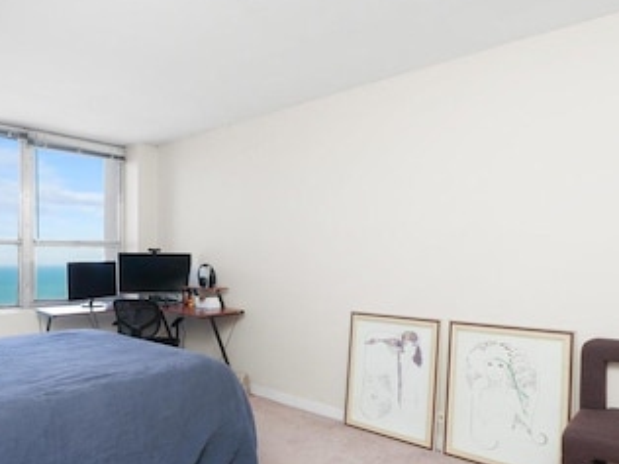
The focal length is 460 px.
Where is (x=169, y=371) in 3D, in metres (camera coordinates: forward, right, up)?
(2.06, -0.66, -0.66)

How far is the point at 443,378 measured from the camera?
3.04 metres

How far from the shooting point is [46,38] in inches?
104

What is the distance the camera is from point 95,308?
437cm

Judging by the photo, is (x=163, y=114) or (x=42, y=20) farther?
(x=163, y=114)

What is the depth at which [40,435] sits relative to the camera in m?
1.52

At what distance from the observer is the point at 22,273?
4291 millimetres

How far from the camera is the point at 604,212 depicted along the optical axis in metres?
2.61

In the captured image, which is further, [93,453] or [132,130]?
[132,130]

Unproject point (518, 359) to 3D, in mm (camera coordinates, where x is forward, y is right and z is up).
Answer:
(2781, 1198, -760)

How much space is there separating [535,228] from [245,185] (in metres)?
2.47

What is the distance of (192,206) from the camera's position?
482cm

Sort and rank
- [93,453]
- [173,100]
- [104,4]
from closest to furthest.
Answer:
1. [93,453]
2. [104,4]
3. [173,100]

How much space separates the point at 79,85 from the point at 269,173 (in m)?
1.65

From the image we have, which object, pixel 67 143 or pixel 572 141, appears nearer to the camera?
pixel 572 141

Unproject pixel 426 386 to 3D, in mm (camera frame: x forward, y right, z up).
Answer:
(3066, 748, -1035)

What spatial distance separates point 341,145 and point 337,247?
31.0 inches

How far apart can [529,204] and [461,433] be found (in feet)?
4.72

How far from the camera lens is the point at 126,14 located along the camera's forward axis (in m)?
2.43

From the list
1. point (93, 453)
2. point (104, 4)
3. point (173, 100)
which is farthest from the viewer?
point (173, 100)

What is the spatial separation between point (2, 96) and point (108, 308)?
2130 mm

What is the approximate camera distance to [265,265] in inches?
163

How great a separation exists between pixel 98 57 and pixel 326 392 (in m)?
2.88
